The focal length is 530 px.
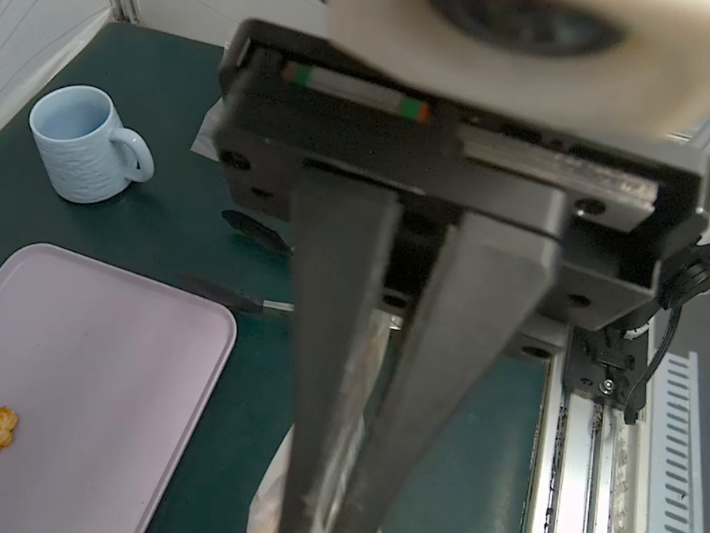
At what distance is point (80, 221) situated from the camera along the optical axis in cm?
58.9

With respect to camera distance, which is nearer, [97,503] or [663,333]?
[97,503]

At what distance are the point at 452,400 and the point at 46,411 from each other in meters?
0.470

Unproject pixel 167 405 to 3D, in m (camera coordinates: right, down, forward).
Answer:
(-0.173, 0.120, 0.469)

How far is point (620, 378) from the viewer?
514mm

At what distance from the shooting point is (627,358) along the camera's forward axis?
1.723ft

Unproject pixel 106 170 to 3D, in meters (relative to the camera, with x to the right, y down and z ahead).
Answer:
(-0.284, -0.101, 0.587)

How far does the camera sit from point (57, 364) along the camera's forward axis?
1.586 feet

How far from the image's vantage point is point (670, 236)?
122mm

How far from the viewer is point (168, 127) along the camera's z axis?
69.0cm

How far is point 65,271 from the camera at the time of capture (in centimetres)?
54.6

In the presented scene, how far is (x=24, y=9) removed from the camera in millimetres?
693

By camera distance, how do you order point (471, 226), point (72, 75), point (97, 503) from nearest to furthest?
point (471, 226), point (97, 503), point (72, 75)

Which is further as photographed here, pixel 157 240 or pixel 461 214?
pixel 157 240

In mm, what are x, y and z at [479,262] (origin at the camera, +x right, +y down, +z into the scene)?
(25, 0, 114)

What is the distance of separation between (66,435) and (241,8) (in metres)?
0.629

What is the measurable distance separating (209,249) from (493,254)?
0.504 metres

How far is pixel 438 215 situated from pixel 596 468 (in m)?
0.440

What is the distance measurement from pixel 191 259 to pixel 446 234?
491 mm

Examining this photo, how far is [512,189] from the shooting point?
11.3 cm

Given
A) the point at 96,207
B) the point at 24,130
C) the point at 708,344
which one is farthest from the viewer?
the point at 24,130

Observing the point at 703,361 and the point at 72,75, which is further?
the point at 72,75

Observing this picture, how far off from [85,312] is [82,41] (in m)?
0.479
